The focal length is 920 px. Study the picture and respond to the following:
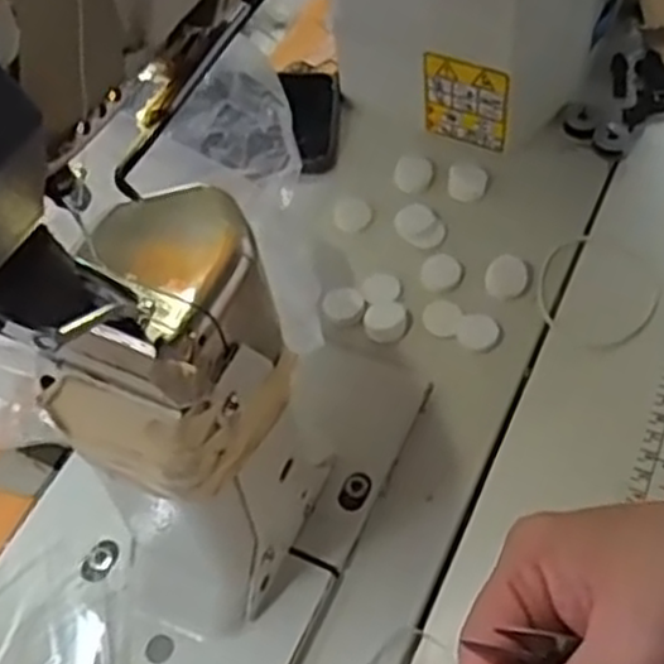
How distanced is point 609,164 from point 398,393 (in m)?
0.19

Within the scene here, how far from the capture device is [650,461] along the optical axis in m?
0.40

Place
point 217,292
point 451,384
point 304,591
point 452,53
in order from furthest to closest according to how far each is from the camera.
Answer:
point 452,53
point 451,384
point 304,591
point 217,292

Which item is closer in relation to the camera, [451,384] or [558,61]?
[451,384]

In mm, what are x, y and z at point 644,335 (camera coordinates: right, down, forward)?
(155, 1, 440)

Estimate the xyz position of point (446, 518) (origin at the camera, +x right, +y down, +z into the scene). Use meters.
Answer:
(0.052, 0.082, 0.410)

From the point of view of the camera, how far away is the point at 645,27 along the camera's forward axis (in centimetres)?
55.8

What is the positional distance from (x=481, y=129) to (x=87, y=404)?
308mm

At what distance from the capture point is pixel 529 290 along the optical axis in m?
0.46

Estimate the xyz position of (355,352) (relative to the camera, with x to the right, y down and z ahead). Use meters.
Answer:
(0.013, 0.009, 0.453)

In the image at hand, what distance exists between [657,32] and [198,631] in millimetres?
434

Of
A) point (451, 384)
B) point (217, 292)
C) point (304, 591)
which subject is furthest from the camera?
point (451, 384)

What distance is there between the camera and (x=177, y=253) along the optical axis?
27.7 centimetres

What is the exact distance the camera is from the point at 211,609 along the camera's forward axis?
388mm

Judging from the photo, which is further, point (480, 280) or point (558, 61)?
point (558, 61)

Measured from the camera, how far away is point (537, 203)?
19.46 inches

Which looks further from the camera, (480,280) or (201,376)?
(480,280)

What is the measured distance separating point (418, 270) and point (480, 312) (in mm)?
42

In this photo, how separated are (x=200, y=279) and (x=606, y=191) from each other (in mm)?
300

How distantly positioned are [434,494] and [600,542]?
0.13 meters

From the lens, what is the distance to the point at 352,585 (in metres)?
0.39

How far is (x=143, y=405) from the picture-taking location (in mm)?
275

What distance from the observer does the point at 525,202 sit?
49.6cm
